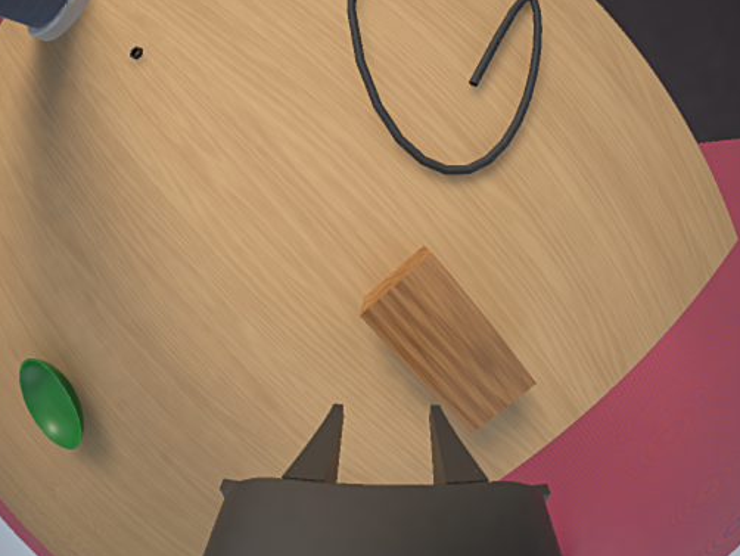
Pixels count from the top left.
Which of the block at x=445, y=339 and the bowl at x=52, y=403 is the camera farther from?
The bowl.
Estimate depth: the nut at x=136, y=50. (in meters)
0.200 meters.
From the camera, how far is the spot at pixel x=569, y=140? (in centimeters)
20.4 centimeters.
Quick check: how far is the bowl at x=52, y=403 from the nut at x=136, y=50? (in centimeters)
34.8 centimeters.
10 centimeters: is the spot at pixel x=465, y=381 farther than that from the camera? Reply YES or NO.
YES.
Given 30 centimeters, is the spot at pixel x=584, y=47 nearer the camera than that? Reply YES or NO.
YES.
